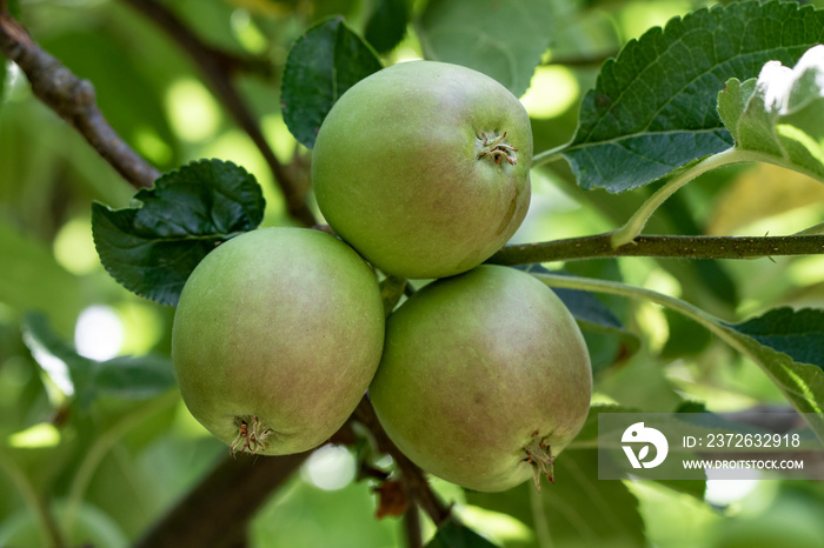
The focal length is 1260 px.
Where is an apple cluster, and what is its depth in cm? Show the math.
Position in the image: (433, 347)
Endpoints: (306, 449), (497, 82)
Apparent span = √((497 - 306)² + (449 - 82)²) = 414 px
Actual span ≈ 10.4 cm
Depth = focal length · actual span / apparent span = 1260 · 10.4 / 414 = 31.7 cm
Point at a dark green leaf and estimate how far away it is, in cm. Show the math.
Position in the image: (175, 226)
Endpoints: (106, 268), (254, 179)
Apparent span = √((254 - 106)² + (268 - 179)²) = 173 px
Actual span ≈ 4.8 cm
Depth = focal length · actual span / apparent span = 1260 · 4.8 / 173 = 35.0 cm
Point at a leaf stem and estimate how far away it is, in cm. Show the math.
Position in the image: (671, 189)
Endpoints: (612, 238), (733, 147)
Apparent span = √((733 - 612)² + (238 - 147)²) = 151 px
Actual span ≈ 4.0 cm
Depth = focal length · actual span / apparent span = 1260 · 4.0 / 151 = 33.4 cm
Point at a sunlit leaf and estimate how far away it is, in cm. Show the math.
Position in the image: (94, 371)
Endpoints: (26, 343), (166, 389)
Apparent span = √((166 - 26)² + (389 - 343)²) = 147 px
Actual span ≈ 5.1 cm
Depth = focal length · actual span / apparent span = 1260 · 5.1 / 147 = 43.7 cm
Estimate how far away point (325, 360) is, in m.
0.303
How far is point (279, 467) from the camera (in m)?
0.459
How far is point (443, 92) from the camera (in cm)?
31.3
